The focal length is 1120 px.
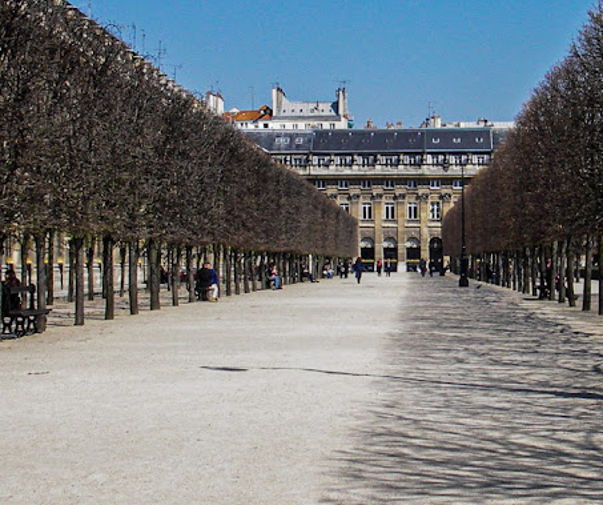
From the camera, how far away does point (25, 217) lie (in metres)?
22.1

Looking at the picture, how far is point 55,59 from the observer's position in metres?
25.3

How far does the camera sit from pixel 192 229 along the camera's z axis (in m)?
39.1

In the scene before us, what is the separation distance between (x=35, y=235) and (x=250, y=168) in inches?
1055

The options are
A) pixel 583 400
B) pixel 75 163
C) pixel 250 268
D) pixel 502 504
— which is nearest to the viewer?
pixel 502 504

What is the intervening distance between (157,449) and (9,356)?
33.7 ft

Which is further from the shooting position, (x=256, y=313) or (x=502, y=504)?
(x=256, y=313)

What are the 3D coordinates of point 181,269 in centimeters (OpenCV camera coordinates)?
(-831, 120, 7801)

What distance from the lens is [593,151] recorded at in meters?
28.6

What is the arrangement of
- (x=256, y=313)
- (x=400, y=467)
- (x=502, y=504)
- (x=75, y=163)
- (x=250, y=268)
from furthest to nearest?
(x=250, y=268), (x=256, y=313), (x=75, y=163), (x=400, y=467), (x=502, y=504)

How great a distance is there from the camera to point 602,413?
11954 mm

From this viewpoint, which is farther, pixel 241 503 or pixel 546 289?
pixel 546 289

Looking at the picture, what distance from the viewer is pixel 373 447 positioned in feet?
32.0

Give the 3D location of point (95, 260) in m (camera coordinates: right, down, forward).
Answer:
(-11.55, 0.44, 62.94)

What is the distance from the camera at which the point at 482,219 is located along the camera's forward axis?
233 ft

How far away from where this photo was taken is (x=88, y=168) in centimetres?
2678

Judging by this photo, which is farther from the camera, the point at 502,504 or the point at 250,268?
the point at 250,268

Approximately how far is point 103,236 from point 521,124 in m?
25.1

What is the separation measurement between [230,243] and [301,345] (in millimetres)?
25988

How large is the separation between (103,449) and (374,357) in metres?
9.44

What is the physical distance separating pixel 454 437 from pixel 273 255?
189 ft

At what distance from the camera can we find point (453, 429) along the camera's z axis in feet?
35.2

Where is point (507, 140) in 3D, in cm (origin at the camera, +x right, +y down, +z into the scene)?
(1042, -564, 5644)
